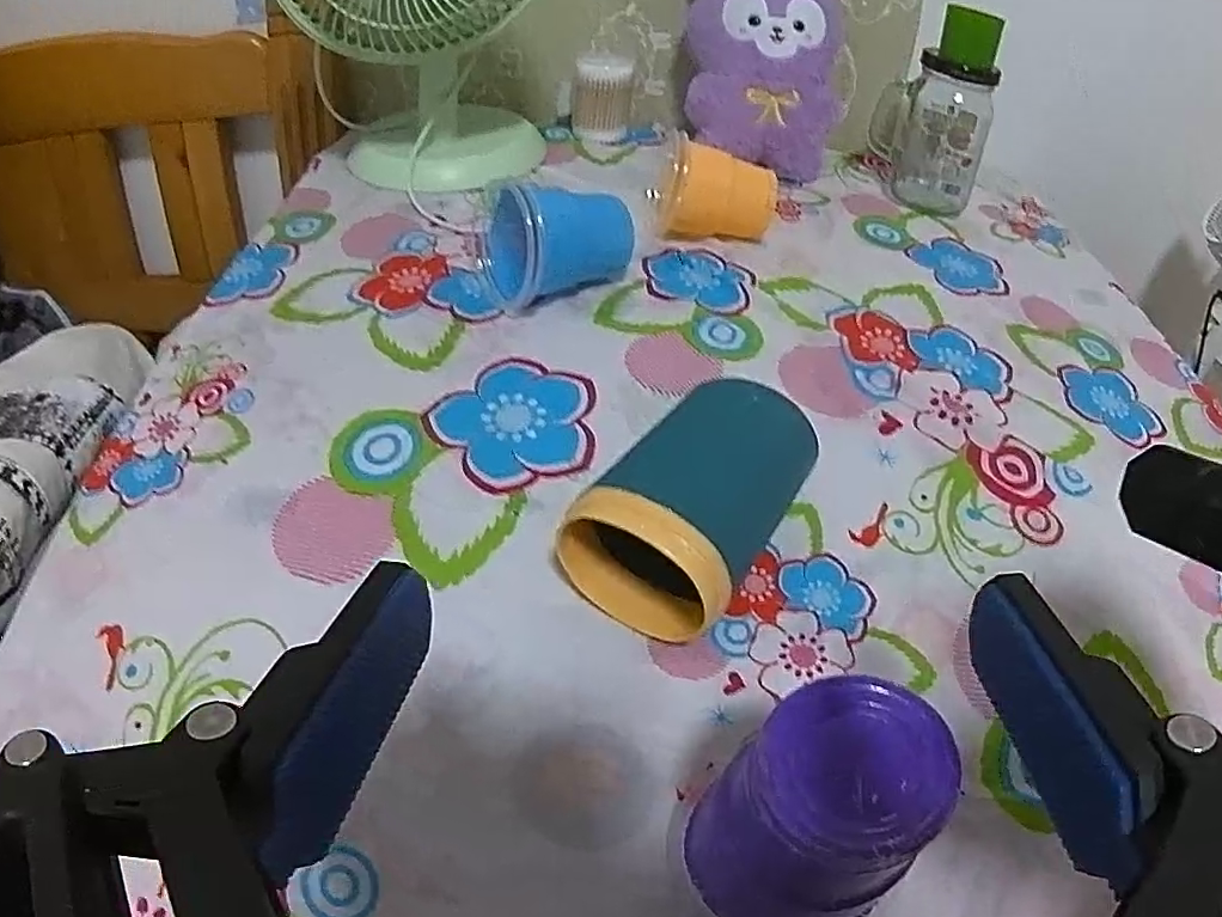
For my lab report, what is the width of the blue cup at [544, 243], in cm?

6.2 cm

For my lab report, what is the width of the teal cup at [664, 535], in cm?

6.2 cm

For my lab report, what is the width of the orange cup at [710, 194], in cm?

8.1 cm

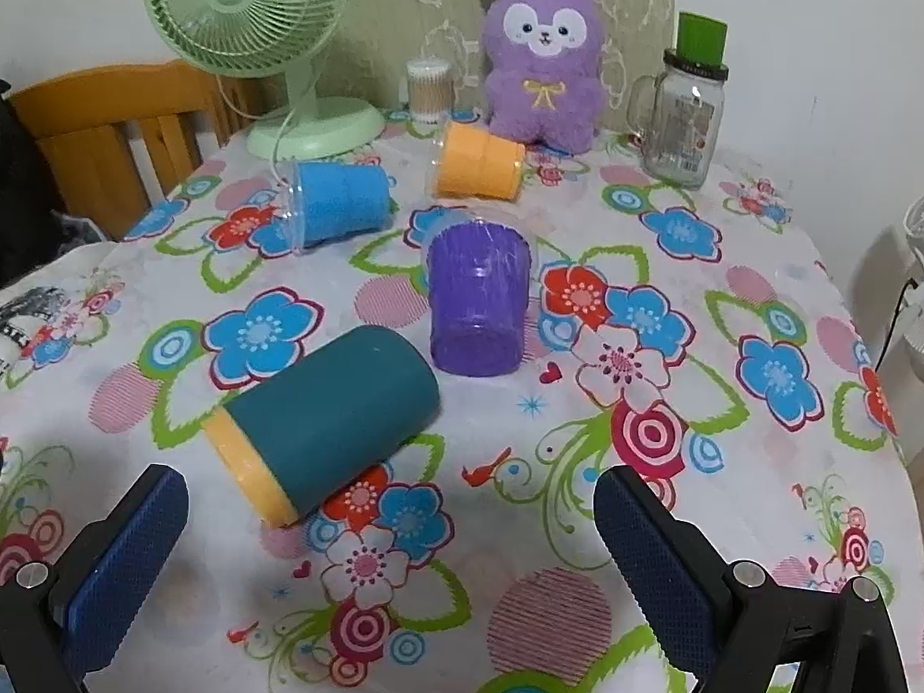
For my lab report, what is the width of the purple cup at [476, 262], in cm?

5.7 cm

